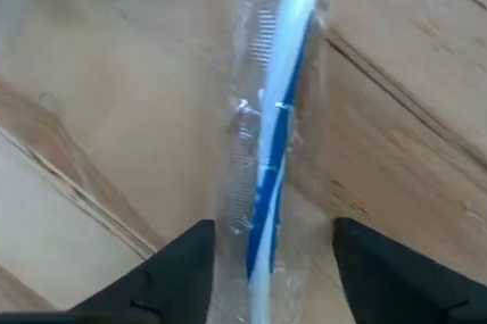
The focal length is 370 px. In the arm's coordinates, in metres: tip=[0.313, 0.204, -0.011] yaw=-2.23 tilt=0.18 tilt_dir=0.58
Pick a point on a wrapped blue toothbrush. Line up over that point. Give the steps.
Wrapped blue toothbrush: pixel (272, 134)
Going straight down, the gripper lands at: (282, 231)
Gap right in the image ≈ -0.003 m
Gap up in the image ≈ 0.029 m
Image right, in the arm's axes = (cos(yaw), sin(yaw)) = (cos(-2.23), sin(-2.23)) = (-0.612, -0.790)
Image up, in the arm's axes = (-sin(yaw), cos(yaw)) = (0.790, -0.612)
Move = gap right × image right + gap up × image up = -0.003 × (-0.612, -0.790) + 0.029 × (0.790, -0.612) = (0.025, -0.015) m
Target = tip + move = (0.313, 0.204) + (0.025, -0.015) = (0.338, 0.189) m
Distance to move = √(0.025² + (-0.015)²) = 0.029 m
Lined up before the move (within 0.02 m)? 0.029 ≥ 0.02, so no
